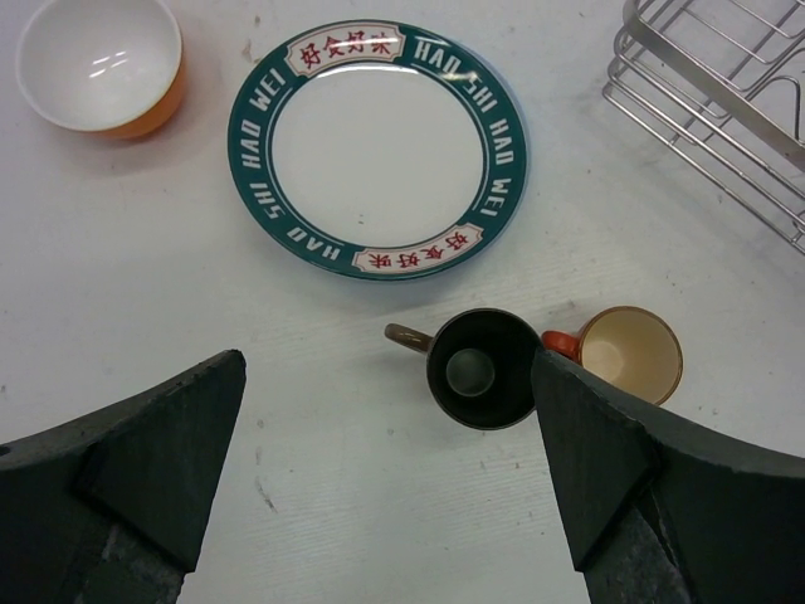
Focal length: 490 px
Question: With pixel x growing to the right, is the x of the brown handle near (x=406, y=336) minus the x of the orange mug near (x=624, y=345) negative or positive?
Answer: Negative.

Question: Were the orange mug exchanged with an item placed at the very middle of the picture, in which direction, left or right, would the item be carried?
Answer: Right.

